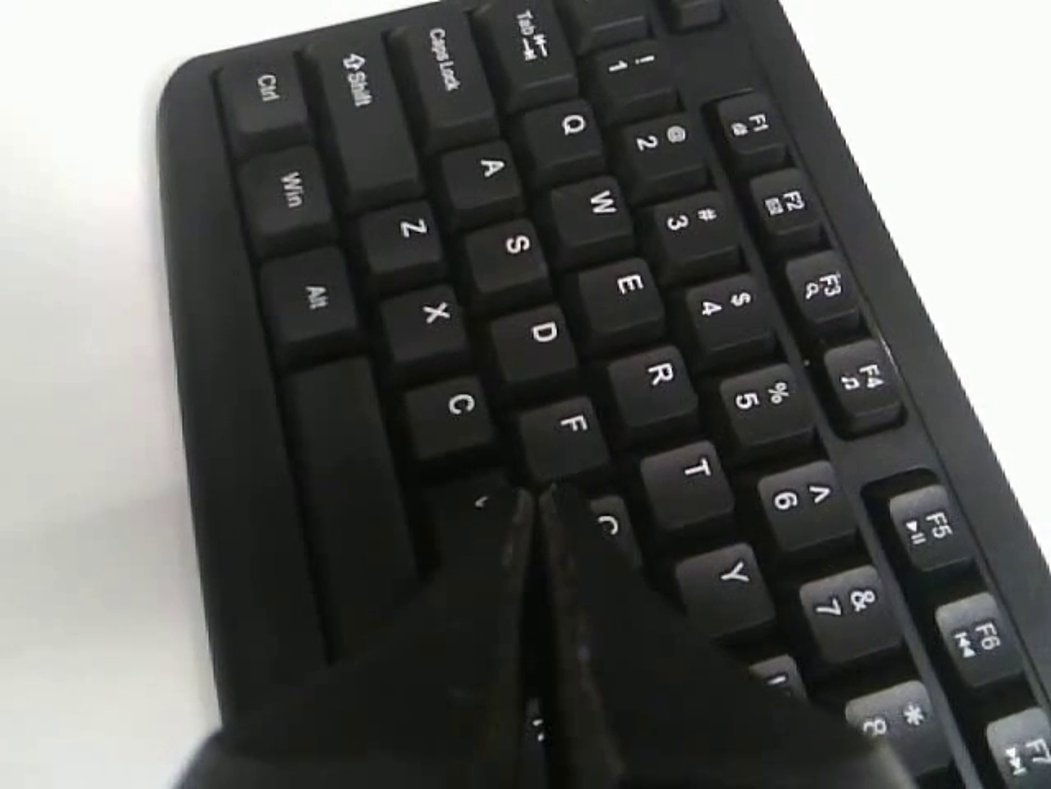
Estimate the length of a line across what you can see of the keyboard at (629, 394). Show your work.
Real span ≈ 14.8 cm
Edge pixels: (181, 394), (964, 394)
Apparent span = 964 − 181 = 783 px
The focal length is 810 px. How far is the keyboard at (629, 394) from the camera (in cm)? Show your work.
Depth = focal length × real span ÷ apparent span = 810 × 14.8 ÷ 783 = 15.3 cm
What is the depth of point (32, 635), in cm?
15.0
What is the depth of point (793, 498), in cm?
14.3
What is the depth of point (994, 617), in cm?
13.7
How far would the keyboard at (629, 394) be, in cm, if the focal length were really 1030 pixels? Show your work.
Depth = focal length × real span ÷ apparent span = 1030 × 14.8 ÷ 783 = 19.5 cm
